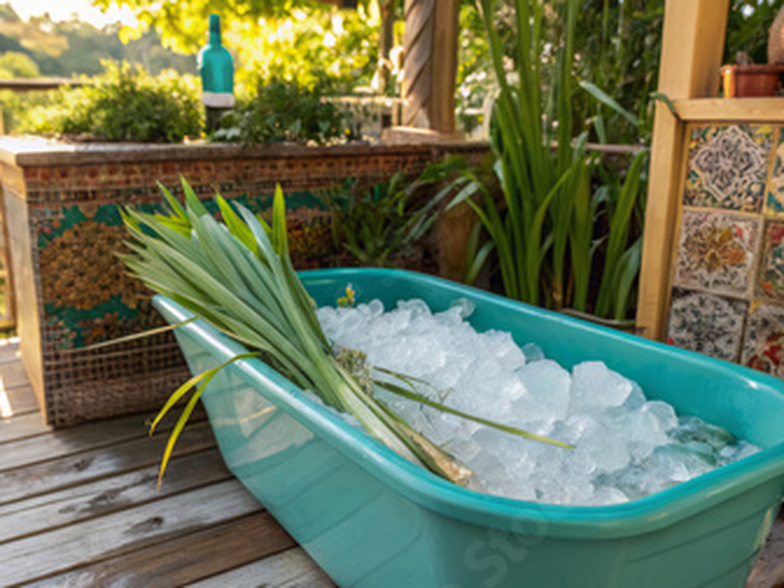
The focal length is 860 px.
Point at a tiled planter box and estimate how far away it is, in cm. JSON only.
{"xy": [92, 246], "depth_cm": 220.2}
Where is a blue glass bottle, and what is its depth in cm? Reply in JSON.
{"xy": [215, 75], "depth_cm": 254.5}
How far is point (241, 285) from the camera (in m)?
1.624
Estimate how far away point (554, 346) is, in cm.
180.0
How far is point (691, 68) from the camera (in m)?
1.907
